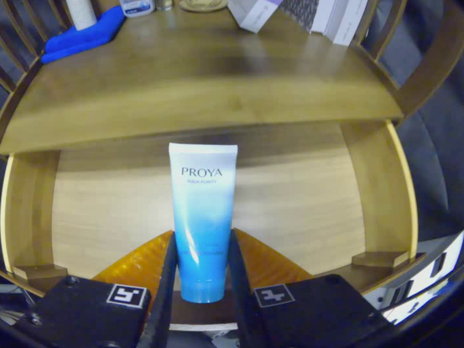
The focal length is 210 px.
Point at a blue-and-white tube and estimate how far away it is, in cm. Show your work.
Position in the image: (202, 219)
Opposite edges: (173, 222), (231, 224)
Apparent span = √((231 - 173)² + (224 - 222)²) = 58 px
Actual span ≈ 3.4 cm
Depth = focal length · actual span / apparent span = 210 · 3.4 / 58 = 12.3 cm
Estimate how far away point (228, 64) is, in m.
0.219
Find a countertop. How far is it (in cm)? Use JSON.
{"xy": [200, 88], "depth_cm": 20.1}
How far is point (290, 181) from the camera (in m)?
0.263
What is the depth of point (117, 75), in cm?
22.1
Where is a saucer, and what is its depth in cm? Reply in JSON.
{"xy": [204, 8], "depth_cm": 28.2}
